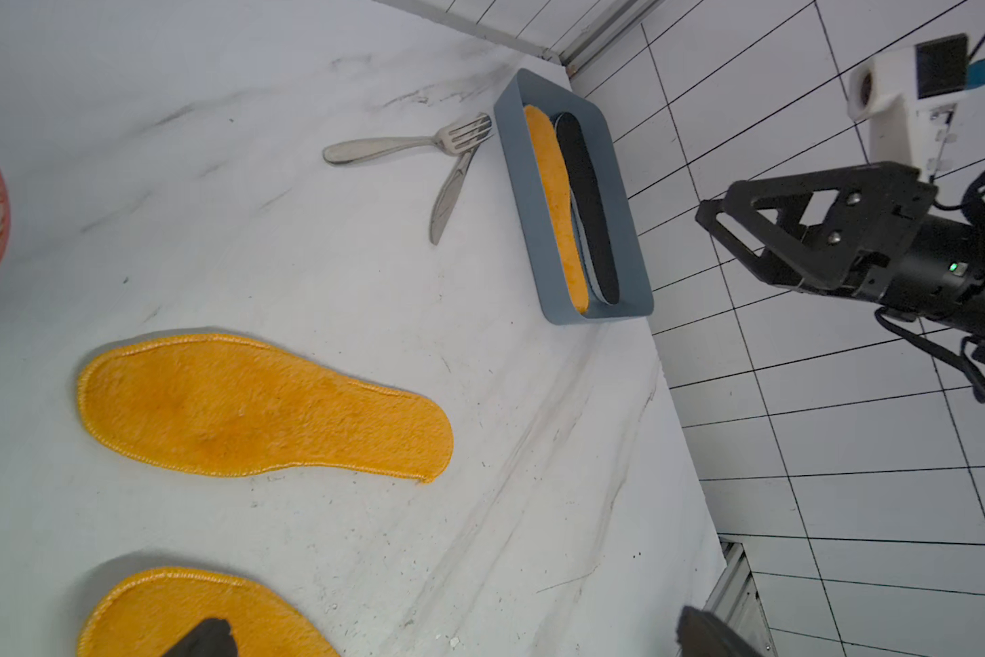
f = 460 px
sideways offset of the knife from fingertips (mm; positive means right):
9
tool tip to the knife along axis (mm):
408
